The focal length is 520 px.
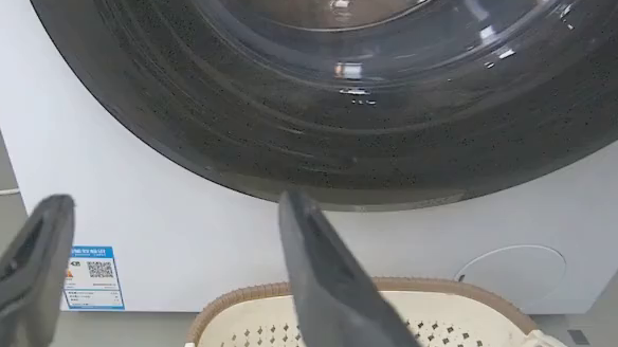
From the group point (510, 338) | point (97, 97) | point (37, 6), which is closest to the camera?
point (37, 6)

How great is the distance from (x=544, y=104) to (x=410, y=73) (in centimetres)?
9.5

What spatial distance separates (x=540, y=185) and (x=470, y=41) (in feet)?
0.54

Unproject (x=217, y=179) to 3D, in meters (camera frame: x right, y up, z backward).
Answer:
(-0.076, -0.005, -0.430)

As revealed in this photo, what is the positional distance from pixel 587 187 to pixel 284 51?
31.1cm

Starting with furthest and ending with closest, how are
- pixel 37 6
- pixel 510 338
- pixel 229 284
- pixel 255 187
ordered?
pixel 229 284, pixel 510 338, pixel 255 187, pixel 37 6

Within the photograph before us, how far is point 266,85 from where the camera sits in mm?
407

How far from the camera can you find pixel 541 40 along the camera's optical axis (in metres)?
0.41

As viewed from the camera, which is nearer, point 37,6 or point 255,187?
point 37,6

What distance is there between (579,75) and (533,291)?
30.1 cm

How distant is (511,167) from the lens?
44.2 cm

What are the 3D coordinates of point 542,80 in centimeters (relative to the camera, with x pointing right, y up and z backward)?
(16.1, 6.5, -41.0)

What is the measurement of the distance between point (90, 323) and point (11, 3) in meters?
0.41

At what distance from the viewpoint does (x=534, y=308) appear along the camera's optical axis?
651 millimetres

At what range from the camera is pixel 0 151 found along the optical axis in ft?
2.83

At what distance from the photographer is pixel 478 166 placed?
440 mm

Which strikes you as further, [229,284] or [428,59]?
[229,284]

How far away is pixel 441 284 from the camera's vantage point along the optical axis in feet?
1.68

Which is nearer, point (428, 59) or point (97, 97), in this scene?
point (97, 97)

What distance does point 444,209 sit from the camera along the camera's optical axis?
531 mm

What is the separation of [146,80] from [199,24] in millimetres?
58

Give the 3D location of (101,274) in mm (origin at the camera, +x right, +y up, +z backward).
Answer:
(-226, -113, -538)

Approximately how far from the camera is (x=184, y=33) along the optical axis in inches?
14.67
